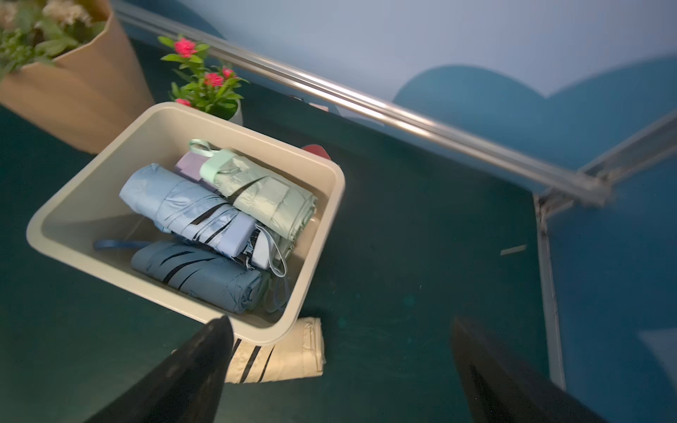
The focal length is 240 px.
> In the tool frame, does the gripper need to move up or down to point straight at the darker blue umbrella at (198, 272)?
Down
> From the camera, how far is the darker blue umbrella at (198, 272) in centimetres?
30.2 centimeters
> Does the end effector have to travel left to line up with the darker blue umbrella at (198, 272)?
Yep
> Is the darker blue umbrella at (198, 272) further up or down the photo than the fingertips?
Up
